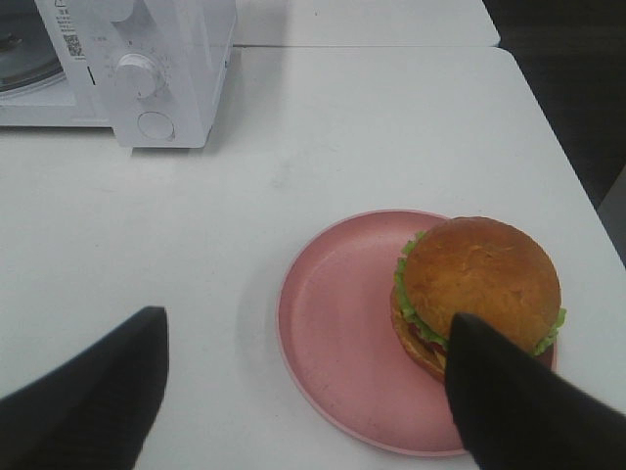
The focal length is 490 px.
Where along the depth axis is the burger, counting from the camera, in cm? roughly 30.8 cm
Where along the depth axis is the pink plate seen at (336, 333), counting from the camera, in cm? roughly 38.6 cm
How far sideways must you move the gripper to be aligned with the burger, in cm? 10.6 cm right
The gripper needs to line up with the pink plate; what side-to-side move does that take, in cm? 2.4 cm right
